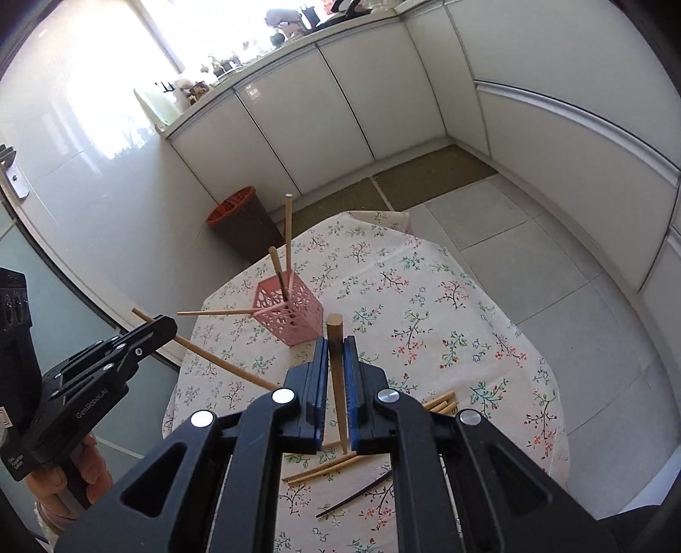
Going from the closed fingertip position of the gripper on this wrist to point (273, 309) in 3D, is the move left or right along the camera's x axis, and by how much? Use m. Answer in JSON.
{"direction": "left", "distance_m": 0.088}

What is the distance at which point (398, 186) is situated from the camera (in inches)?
43.36

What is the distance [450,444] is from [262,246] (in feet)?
3.799

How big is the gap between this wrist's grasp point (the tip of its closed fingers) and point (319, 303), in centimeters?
32.4

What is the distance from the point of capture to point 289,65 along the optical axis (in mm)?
806

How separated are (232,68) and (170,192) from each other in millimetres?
980

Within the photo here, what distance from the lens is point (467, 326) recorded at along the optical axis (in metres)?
0.315

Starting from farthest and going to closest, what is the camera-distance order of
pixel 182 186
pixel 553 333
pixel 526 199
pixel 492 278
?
pixel 182 186 > pixel 526 199 > pixel 492 278 > pixel 553 333

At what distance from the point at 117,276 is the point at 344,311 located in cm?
65.8

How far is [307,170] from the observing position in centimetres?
118.1

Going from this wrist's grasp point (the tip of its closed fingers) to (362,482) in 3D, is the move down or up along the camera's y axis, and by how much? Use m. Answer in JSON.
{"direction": "down", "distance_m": 0.203}

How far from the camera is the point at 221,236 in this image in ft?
3.829

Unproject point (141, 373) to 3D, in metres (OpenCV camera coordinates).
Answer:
(-0.450, 0.215, 0.453)

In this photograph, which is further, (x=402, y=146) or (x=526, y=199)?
(x=402, y=146)

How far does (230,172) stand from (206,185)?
15.1 centimetres

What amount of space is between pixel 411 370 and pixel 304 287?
210mm

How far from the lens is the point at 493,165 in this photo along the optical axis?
34.59 inches

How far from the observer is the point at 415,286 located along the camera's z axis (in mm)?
399

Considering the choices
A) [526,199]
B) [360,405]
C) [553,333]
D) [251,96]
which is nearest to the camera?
[360,405]

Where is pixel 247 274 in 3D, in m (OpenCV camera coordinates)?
(-0.224, -0.016, 0.635)

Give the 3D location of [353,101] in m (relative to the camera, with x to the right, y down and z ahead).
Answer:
(0.074, -0.789, 0.958)

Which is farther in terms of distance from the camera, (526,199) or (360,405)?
(526,199)

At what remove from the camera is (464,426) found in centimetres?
6.0

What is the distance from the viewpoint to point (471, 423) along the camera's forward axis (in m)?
0.061

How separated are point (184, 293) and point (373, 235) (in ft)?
2.276

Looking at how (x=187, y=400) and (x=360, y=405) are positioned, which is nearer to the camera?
(x=360, y=405)

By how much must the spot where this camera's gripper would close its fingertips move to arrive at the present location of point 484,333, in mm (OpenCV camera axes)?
(192, 32, 168)
